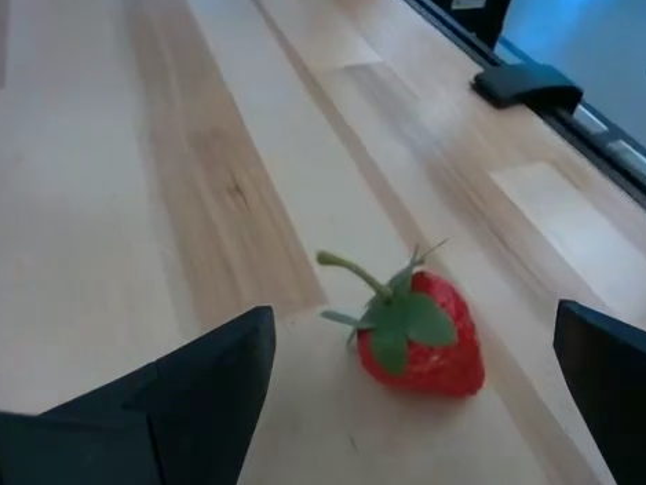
Which has more distance from the camera: the small red strawberry near 429,358 or pixel 178,386?
the small red strawberry near 429,358
Which has more distance from the camera: pixel 502,442 or pixel 137,135?
pixel 137,135
Which has more distance from the camera: pixel 172,320 or pixel 328,42?
pixel 328,42
Which has more distance from the camera: pixel 277,104 or pixel 462,222?
pixel 277,104
Distance, pixel 137,135 to the small red strawberry near 429,358?
15.3 cm
